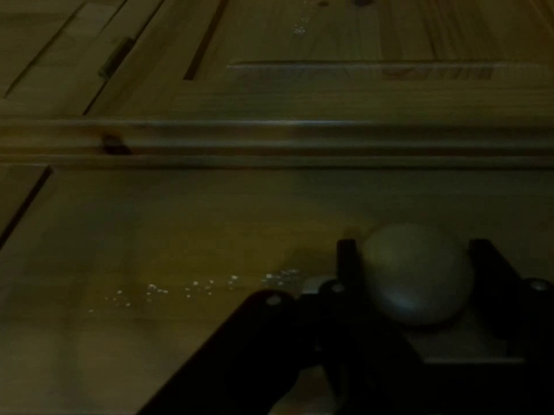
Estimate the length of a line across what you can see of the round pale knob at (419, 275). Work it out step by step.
Physical size ≈ 4.2 cm
Edge pixels: (411, 223), (427, 324)
Size in the image = √((427 - 411)² + (324 - 223)²) = 102 px
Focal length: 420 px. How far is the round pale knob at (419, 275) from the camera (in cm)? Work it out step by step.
Distance = focal length · physical size / size in the image = 420 · 4.2 / 102 = 17.3 cm
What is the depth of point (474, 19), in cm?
34.5
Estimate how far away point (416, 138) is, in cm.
23.9
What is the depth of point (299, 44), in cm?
32.4
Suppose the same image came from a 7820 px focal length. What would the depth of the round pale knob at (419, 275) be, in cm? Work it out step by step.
Distance = focal length · physical size / size in the image = 7820 · 4.2 / 102 = 322.0 cm
